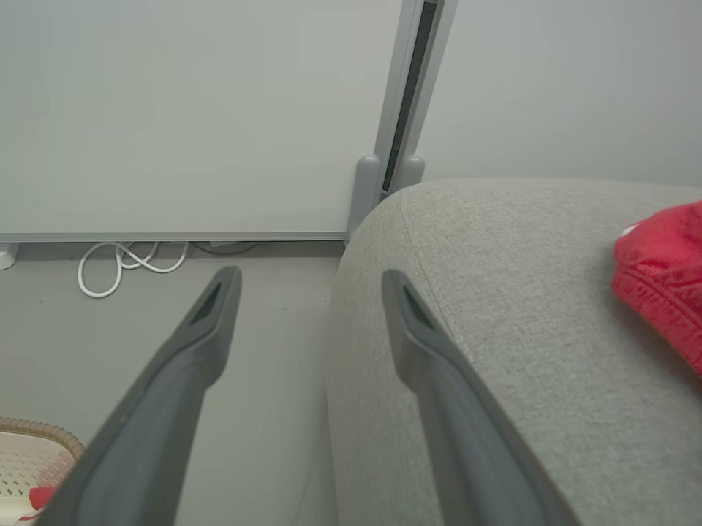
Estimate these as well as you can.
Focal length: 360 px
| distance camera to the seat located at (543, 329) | 19.1 centimetres |
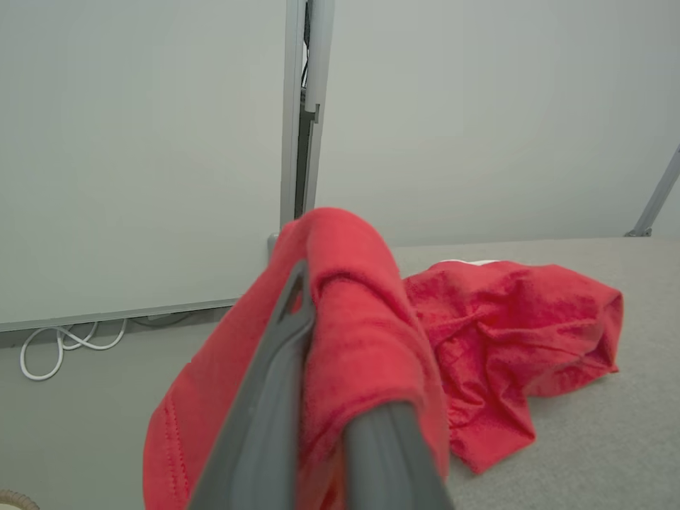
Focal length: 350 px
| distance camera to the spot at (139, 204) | 60.6 centimetres |
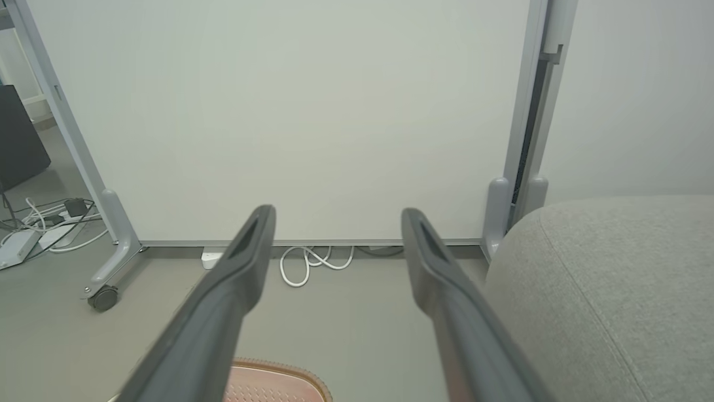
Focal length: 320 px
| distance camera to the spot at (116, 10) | 57.4 centimetres |
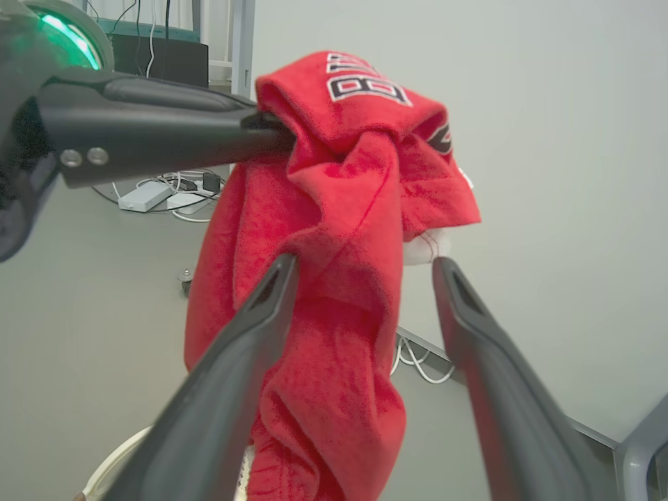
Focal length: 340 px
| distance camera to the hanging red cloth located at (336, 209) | 8.9 centimetres |
